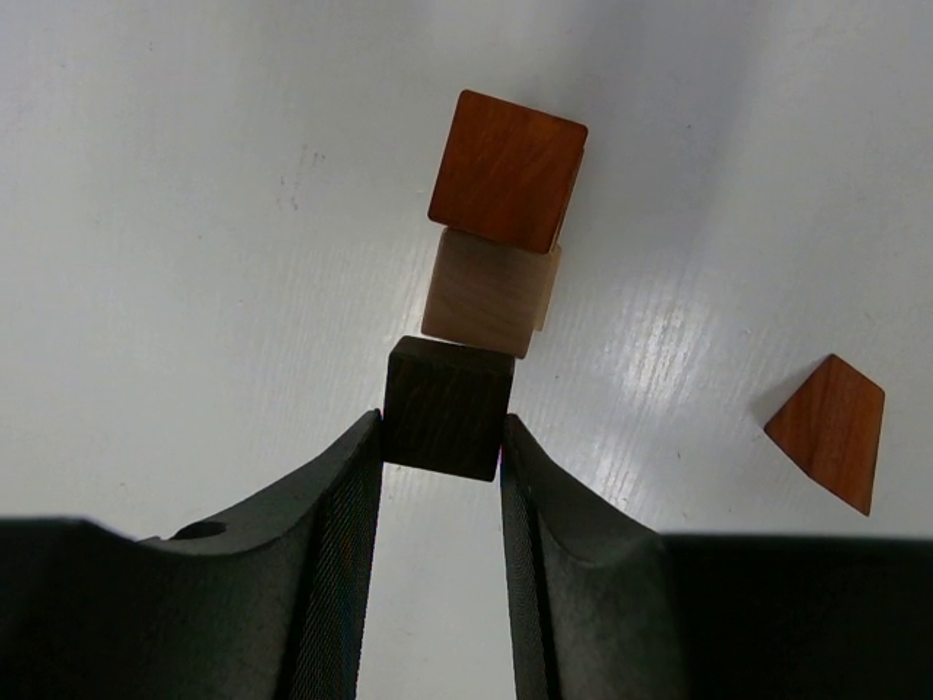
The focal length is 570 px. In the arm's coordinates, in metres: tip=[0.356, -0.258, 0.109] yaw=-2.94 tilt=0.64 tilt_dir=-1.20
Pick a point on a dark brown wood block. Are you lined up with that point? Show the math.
Dark brown wood block: pixel (827, 426)
Going straight down, the gripper lands at: (441, 421)
Error right in the picture ~ 0.136 m
Error up in the picture ~ -0.026 m
Picture right, in the arm's axes = (cos(yaw), sin(yaw)) = (cos(-2.94), sin(-2.94)) = (-0.980, -0.200)
Picture up, in the arm's axes = (-sin(yaw), cos(yaw)) = (0.200, -0.980)
Move = error right * picture right + error up * picture up = 0.136 * (-0.980, -0.200) + (-0.026) * (0.200, -0.980) = (-0.138, -0.002) m
Goal = tip + move = (0.356, -0.258) + (-0.138, -0.002) = (0.218, -0.260) m
Distance to move = sqrt((-0.138)**2 + (-0.002)**2) = 0.138 m
Lined up (within 0.02 m)? 0.138 >= 0.02, so no
